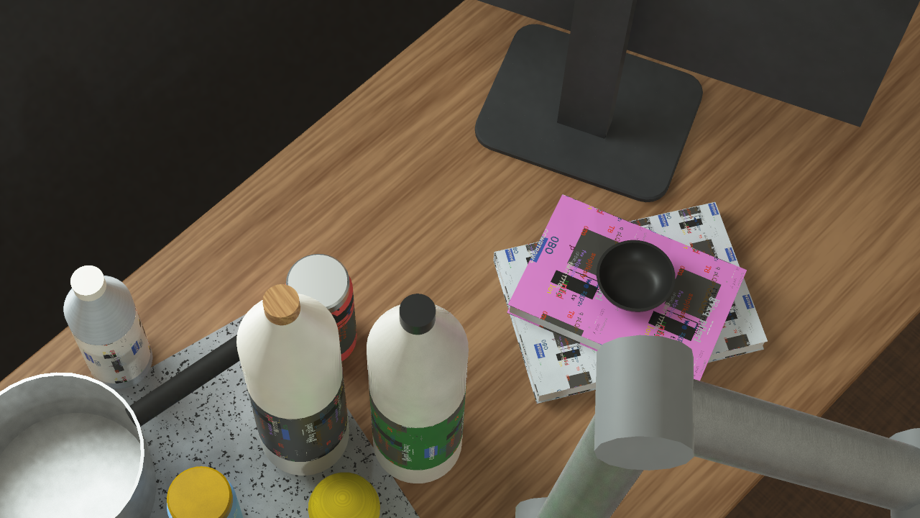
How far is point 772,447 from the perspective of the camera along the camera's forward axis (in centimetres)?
109.2

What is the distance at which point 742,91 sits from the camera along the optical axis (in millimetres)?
1793

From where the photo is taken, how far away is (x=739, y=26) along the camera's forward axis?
5.052 ft

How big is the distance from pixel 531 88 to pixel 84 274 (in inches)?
21.93

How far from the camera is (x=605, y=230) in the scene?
1.67 meters

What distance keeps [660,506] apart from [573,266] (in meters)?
0.26

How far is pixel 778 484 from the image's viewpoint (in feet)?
7.93

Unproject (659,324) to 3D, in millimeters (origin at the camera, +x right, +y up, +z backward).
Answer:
(200, -66, -1620)

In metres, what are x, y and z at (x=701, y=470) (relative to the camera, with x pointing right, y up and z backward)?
(0.239, -0.208, -1.597)

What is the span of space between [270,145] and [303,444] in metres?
0.75

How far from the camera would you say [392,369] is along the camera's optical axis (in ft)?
4.48

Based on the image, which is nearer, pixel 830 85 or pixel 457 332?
pixel 457 332

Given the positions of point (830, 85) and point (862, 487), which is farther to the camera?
point (830, 85)

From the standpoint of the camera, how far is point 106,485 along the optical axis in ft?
5.15

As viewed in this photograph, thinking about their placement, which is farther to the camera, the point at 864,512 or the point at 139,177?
the point at 864,512

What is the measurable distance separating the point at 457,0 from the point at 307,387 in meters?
1.04

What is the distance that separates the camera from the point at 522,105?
1.77 metres
